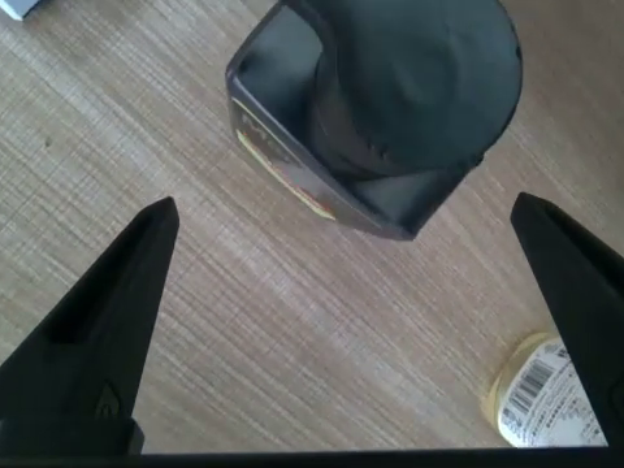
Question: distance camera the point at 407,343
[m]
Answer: 0.205 m

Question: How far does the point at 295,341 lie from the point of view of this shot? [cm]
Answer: 19.4 cm

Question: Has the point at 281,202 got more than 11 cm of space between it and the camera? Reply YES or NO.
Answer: YES

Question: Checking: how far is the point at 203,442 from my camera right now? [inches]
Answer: 7.5 in

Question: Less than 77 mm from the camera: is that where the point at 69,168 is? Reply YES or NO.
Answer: NO

